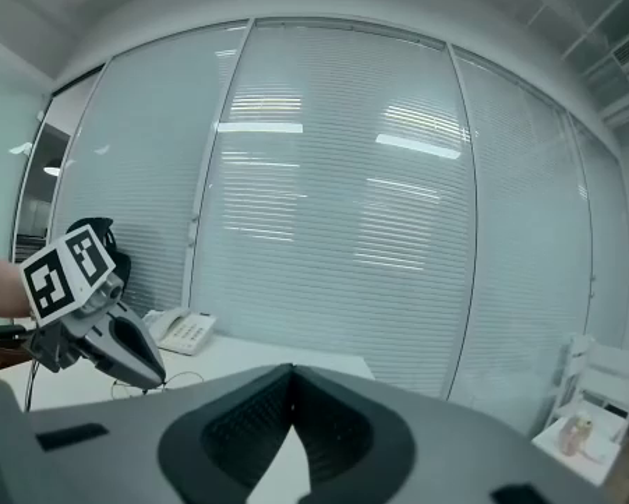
[request] From the camera's point of view, is point (211, 175) or point (205, 324) farther away?
[reply] Point (211, 175).
[request] Is point (444, 119) more distant from the camera than 120 cm? (Y/N)
[reply] N.
[request] Range to point (187, 362)?
[reply] 45.4 cm.
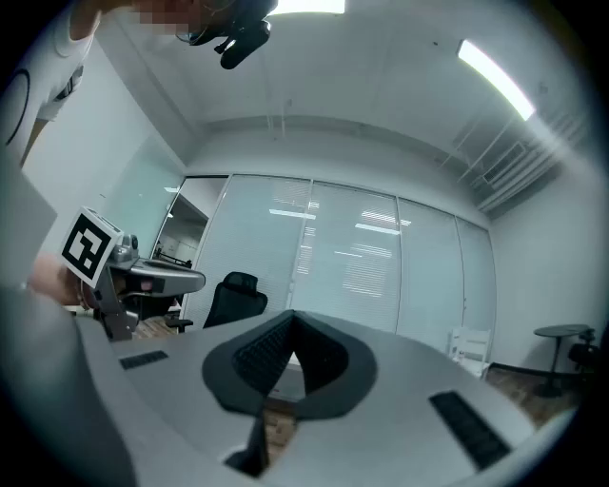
[request] From the camera's point of view, is point (348, 274) or point (358, 164) farther away?
[reply] Point (358, 164).
[request] Is point (190, 162) more distant from the camera than 100 cm? (Y/N)
[reply] Y.
[request] Range to point (296, 168)?
[reply] 178.0 cm.
